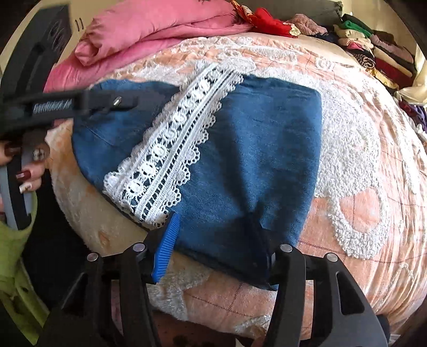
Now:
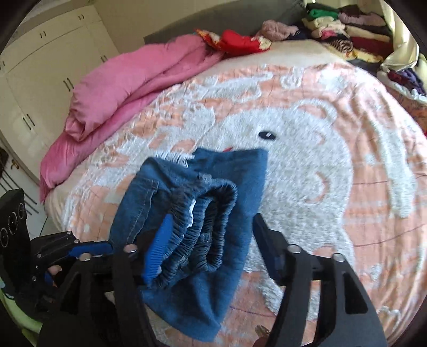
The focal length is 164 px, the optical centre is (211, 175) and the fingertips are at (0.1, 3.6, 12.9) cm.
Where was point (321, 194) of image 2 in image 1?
[363, 146]
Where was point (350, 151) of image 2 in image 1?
[377, 128]
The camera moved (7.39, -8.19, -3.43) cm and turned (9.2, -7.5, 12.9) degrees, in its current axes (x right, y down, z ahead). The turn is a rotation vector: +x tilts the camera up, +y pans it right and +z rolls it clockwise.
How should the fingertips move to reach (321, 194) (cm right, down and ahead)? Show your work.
Match in image 1: (363, 146)
Lens distortion: too large to triangulate
Estimated depth ~ 15.4 cm
Right of the camera ~ 12.5 cm
Down from the camera ~ 2.2 cm
From the fingertips = (right, down, depth) - fingertips = (12.5, 2.2, 15.4) - (0.1, 3.6, 12.9) = (12.4, -1.4, 2.5) cm
Between the fingers? no
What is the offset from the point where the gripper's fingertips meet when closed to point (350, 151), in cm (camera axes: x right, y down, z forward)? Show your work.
Match in image 1: (377, 128)
Lens distortion: too large to triangulate
Estimated depth ~ 16.7 cm
Right of the camera ~ 19.6 cm
Down from the camera ~ -3.4 cm
From the fingertips = (right, down, depth) - fingertips = (19.6, -3.4, 16.7) - (0.1, 3.6, 12.9) = (19.5, -7.0, 3.8) cm
Between the fingers? no
